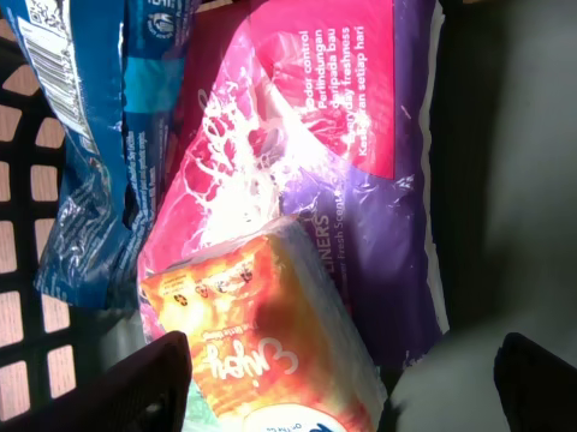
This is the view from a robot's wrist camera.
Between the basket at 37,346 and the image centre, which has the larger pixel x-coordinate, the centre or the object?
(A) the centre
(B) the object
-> (A)
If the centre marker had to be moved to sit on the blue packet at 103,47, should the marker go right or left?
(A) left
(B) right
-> (A)
